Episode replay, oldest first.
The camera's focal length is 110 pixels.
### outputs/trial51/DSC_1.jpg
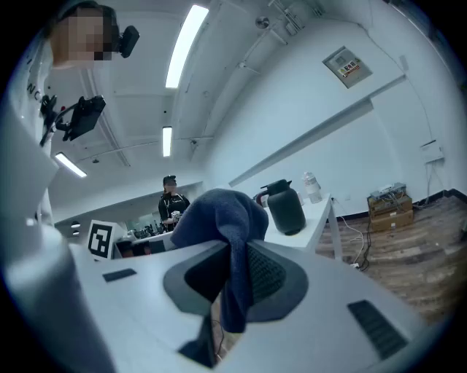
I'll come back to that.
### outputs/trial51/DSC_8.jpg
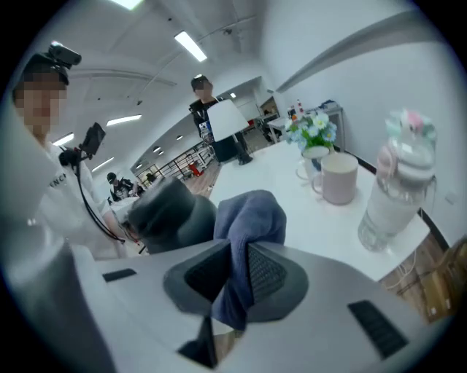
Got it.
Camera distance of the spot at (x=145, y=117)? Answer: roughly 3.1 m
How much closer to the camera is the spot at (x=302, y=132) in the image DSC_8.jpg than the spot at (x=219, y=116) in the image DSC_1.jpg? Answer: 2.4 m
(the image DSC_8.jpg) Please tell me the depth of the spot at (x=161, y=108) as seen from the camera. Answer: roughly 3.1 m
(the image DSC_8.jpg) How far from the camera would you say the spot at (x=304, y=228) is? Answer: roughly 0.2 m
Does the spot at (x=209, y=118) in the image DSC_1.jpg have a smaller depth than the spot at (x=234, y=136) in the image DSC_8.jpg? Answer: no
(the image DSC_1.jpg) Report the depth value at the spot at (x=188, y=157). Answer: roughly 4.4 m
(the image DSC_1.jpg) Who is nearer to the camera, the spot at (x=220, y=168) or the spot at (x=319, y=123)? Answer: the spot at (x=319, y=123)
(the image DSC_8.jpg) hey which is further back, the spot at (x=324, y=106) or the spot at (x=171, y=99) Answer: the spot at (x=171, y=99)
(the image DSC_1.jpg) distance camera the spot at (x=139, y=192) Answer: roughly 3.1 m
